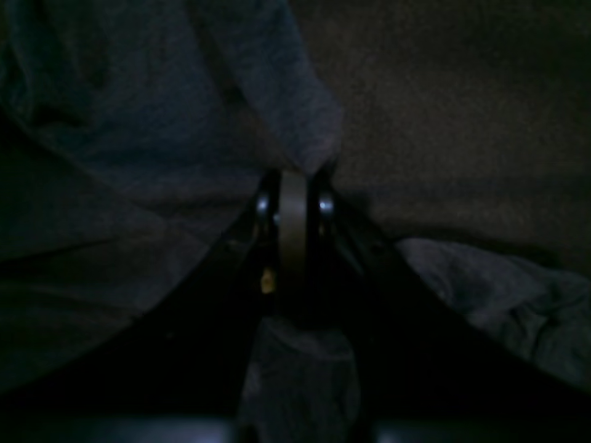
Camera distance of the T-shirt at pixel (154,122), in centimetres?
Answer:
~13.3 centimetres
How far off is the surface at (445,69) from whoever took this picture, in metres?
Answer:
~0.155 metres
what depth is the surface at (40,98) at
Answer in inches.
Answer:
~5.0 inches
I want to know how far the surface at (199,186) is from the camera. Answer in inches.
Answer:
~5.3 inches
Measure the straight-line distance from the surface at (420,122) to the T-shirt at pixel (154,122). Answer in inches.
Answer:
~4.6 inches
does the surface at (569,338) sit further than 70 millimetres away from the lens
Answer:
Yes
